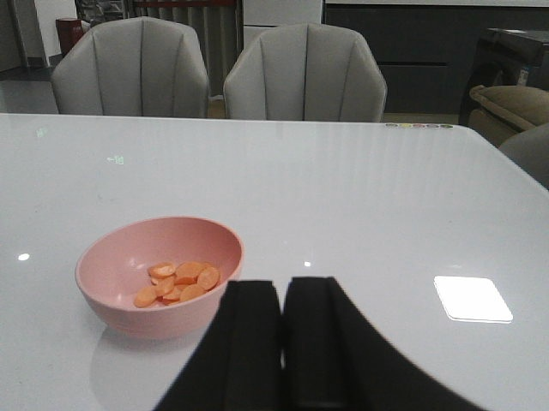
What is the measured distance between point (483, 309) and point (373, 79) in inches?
35.42

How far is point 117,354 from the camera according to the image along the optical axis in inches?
13.19

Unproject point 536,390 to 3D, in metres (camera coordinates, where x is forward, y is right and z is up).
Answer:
(0.310, 0.193, -0.142)

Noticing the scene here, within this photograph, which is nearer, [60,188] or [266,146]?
[60,188]

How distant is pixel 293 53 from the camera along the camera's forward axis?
1272 millimetres

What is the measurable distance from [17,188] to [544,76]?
1645mm

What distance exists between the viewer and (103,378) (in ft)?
1.03

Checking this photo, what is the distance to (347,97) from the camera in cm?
123.6

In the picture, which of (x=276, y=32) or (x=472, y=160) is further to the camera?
(x=276, y=32)

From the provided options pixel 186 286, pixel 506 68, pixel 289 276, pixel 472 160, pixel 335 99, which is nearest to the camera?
pixel 186 286

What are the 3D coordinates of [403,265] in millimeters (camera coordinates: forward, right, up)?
(444, 138, -74)

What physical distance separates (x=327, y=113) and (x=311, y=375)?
4.077 ft

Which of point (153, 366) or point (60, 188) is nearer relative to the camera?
point (153, 366)

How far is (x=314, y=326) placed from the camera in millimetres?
89

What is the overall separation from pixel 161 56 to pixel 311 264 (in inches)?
41.81

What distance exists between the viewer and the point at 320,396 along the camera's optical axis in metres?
0.07

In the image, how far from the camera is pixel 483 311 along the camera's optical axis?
38.4 centimetres

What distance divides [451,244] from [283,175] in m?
0.26

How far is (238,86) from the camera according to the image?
4.001 feet

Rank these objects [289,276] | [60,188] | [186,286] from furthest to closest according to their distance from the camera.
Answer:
[60,188], [289,276], [186,286]

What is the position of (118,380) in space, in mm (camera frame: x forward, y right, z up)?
(313, -113, -136)

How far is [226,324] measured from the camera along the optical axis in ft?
0.30
